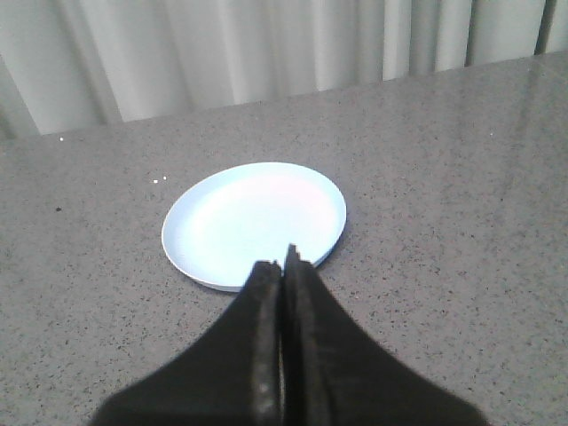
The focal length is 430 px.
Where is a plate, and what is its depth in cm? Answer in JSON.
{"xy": [240, 217], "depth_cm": 46.6}
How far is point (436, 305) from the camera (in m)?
0.349
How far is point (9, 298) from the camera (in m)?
0.417
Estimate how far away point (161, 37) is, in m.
0.626
